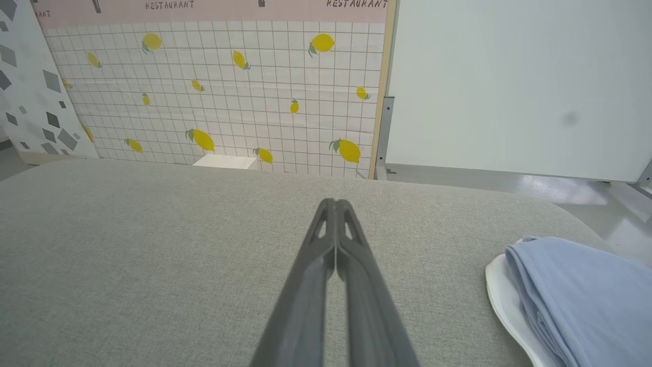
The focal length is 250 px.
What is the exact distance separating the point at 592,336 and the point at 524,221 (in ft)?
0.645

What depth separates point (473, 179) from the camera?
113.6cm

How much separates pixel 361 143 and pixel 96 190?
29.33 inches

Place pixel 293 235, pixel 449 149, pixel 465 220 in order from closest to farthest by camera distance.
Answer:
pixel 293 235
pixel 465 220
pixel 449 149

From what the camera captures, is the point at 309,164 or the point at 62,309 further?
the point at 309,164

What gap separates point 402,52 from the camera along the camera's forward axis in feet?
2.914

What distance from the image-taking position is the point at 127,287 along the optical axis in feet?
0.803

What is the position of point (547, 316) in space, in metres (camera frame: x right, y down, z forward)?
(0.184, 0.111, 0.203)

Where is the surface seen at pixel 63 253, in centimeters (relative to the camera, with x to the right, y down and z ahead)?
(-30.8, 8.2, 27.9)

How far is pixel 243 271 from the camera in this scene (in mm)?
265

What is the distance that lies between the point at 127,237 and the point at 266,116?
69.7cm

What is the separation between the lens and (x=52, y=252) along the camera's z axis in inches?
11.06

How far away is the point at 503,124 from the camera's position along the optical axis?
3.159 ft

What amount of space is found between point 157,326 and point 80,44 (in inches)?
46.81

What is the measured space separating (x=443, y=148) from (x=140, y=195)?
1033 mm

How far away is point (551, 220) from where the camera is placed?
370 mm

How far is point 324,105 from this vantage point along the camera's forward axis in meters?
0.874

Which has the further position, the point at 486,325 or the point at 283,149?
the point at 283,149

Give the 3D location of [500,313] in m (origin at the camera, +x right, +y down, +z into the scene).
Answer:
(0.161, 0.120, 0.227)

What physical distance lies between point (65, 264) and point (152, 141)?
0.954 m

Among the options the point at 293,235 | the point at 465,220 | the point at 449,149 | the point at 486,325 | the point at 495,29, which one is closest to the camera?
the point at 486,325

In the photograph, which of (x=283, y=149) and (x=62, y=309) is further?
(x=283, y=149)

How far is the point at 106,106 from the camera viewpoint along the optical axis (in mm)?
1003
